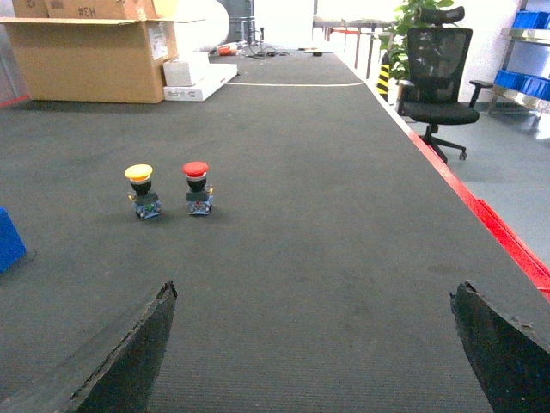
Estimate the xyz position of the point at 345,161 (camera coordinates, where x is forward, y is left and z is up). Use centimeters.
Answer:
(75.7, -14.0, 11.5)

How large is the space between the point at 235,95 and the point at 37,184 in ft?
2.588

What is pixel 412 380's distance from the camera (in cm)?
31.5

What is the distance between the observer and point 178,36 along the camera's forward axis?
127.9 centimetres

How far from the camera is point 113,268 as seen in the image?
0.438 metres

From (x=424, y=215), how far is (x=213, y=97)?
36.08 inches

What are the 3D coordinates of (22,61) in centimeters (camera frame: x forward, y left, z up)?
(112.2, 83.9, 49.6)

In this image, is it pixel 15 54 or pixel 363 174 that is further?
pixel 15 54

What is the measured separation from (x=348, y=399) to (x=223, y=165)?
532 millimetres

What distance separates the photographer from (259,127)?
0.953 m

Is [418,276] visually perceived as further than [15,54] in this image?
No

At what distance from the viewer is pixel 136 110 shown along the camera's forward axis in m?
1.086

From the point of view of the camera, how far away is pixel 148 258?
45.5 cm

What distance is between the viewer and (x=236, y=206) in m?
0.572

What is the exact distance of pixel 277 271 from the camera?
43.6cm

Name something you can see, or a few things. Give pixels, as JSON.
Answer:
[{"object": "office chair", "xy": [438, 65]}]

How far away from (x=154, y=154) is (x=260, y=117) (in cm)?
37.5

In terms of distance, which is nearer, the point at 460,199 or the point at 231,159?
the point at 460,199
